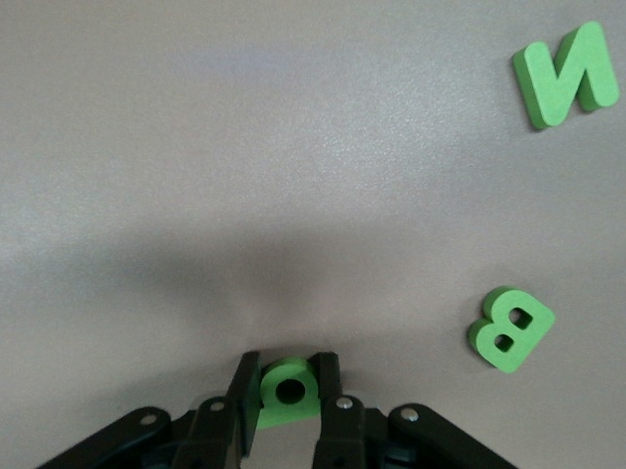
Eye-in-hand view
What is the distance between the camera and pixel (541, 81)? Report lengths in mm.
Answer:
It's roughly 139 mm from the lens.
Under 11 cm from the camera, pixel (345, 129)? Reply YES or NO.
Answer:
NO
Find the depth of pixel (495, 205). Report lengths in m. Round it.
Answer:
It's roughly 0.15 m from the lens.
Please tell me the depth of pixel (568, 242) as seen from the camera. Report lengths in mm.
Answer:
About 152 mm from the camera.
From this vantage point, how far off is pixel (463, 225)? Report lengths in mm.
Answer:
Pixel (463, 225) sits about 151 mm away.
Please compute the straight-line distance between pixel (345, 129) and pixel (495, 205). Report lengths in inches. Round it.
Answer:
Around 3 in, point to point.
